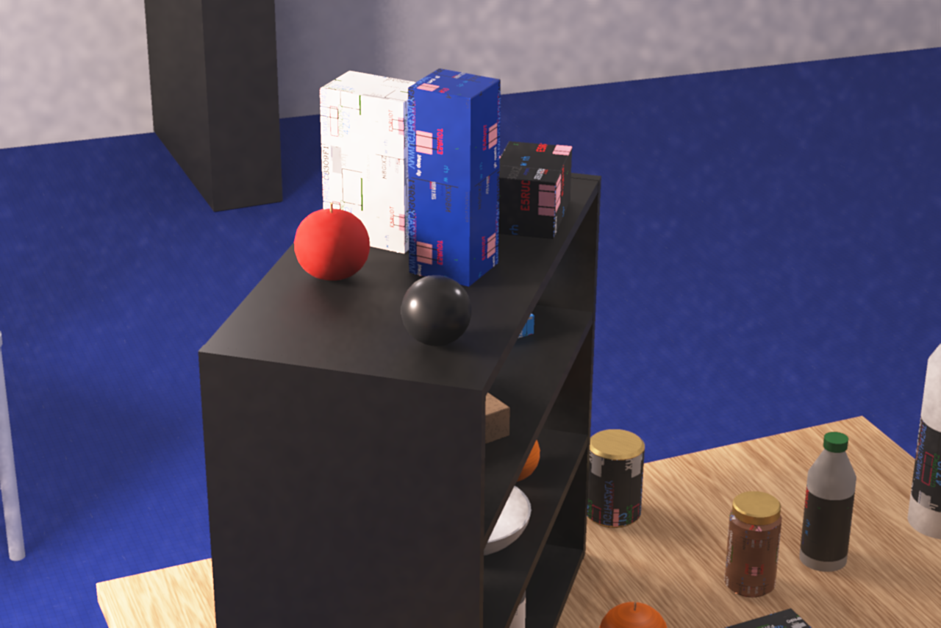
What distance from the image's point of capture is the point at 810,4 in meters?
5.892

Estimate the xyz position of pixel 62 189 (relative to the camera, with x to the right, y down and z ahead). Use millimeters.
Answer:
(-1086, -331, 4992)

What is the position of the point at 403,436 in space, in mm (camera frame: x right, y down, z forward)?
(-62, 114, 1743)

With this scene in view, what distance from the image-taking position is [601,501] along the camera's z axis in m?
2.427

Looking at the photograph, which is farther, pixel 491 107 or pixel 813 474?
pixel 813 474

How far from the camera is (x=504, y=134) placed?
211.86 inches

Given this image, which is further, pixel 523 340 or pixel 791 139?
pixel 791 139

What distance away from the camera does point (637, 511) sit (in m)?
2.446

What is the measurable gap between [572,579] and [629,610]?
0.578 feet

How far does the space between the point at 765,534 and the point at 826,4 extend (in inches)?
154.82

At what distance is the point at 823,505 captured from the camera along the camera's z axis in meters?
2.317

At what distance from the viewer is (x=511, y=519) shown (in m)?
2.100

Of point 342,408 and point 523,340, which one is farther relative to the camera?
point 523,340

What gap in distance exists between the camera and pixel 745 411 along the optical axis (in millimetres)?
3944

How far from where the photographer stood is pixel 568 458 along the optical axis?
2247 mm

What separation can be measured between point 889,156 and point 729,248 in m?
0.819

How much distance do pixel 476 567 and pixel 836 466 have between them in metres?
0.683
